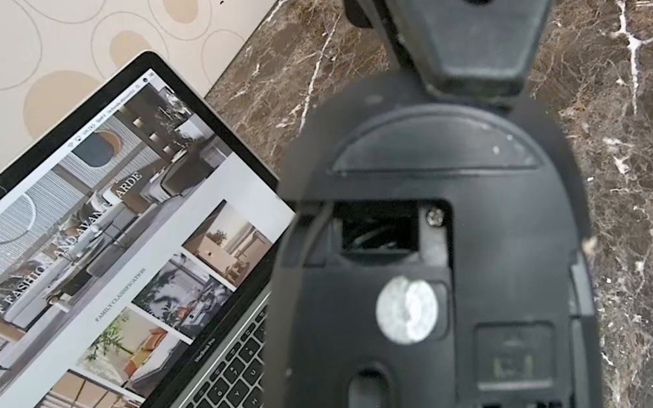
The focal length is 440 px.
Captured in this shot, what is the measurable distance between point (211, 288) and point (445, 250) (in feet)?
1.29

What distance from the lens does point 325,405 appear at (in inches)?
2.82

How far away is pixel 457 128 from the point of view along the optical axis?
0.07 m

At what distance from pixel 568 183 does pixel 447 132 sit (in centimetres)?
2.3

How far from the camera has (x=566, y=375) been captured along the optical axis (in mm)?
66

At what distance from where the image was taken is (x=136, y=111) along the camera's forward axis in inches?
15.19

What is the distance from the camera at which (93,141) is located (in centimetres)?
37.7

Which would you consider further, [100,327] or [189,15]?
[189,15]

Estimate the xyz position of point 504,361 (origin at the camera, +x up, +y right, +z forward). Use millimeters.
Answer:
(-24, 29, 67)

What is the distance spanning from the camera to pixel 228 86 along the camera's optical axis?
0.73m

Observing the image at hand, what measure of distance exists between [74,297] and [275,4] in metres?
0.61

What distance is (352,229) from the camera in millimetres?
77

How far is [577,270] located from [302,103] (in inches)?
22.57

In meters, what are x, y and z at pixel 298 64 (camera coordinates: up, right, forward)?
(0.196, -0.035, 0.680)

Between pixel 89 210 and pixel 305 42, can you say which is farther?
pixel 305 42

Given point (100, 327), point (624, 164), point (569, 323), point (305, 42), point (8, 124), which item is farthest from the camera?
point (305, 42)

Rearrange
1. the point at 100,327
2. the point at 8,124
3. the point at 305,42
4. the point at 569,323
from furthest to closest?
the point at 305,42
the point at 8,124
the point at 100,327
the point at 569,323

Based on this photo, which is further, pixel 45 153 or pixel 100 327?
pixel 100 327

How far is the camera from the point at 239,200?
43.8cm

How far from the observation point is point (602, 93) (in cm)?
40.1

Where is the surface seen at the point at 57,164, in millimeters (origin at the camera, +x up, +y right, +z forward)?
(28, -184, 370)

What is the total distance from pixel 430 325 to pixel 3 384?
0.40 meters

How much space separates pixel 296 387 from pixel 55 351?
0.38 meters
